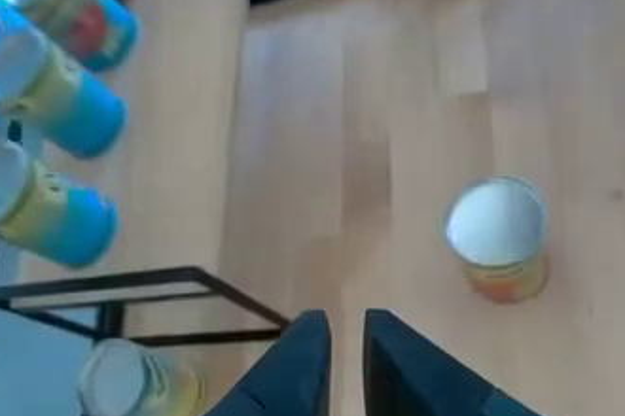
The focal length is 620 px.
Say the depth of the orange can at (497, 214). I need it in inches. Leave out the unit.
16.5

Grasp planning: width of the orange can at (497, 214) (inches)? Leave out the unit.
2.4

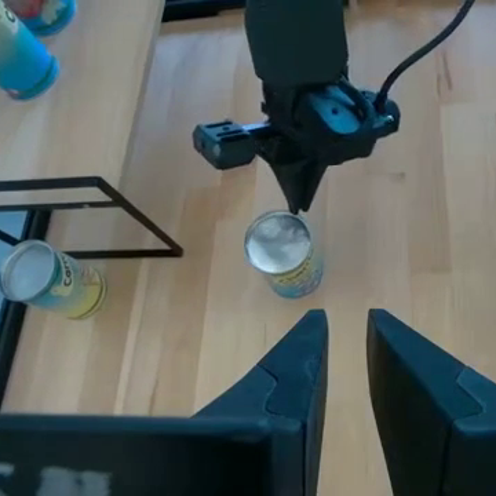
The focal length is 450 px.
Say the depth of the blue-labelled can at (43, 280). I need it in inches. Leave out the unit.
18.3

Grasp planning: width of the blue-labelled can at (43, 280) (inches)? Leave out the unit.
2.4

